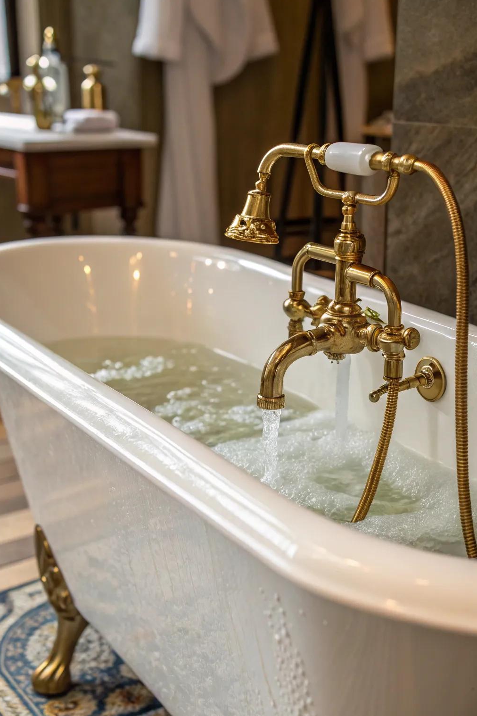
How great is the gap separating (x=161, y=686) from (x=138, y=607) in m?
0.13

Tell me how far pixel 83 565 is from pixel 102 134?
1825 millimetres

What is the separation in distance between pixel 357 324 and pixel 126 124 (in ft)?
7.72

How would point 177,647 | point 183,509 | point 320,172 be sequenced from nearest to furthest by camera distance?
1. point 183,509
2. point 177,647
3. point 320,172

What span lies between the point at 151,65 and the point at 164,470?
103 inches

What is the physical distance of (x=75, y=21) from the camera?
3.21m

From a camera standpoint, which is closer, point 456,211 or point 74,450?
point 456,211

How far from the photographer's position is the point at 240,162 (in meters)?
3.54

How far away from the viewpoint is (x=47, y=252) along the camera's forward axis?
6.19 feet

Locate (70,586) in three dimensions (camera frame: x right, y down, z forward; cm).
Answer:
(-27, 37, 132)

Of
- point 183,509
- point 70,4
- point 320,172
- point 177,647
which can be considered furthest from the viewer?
point 320,172

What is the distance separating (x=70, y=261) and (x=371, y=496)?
3.63 feet

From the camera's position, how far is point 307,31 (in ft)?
10.7

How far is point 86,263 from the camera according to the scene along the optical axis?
192 cm

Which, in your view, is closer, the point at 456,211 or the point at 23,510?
the point at 456,211

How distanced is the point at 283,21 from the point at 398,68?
2.15 m

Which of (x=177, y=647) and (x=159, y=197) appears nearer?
(x=177, y=647)

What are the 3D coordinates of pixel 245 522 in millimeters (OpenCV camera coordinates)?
(6, 146, 717)

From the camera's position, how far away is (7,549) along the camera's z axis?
1.75 metres

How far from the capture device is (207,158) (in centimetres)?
322

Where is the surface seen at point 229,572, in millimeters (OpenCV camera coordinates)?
(-9, 218, 823)

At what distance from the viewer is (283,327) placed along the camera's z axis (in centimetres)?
165

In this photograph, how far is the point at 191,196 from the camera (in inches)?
126
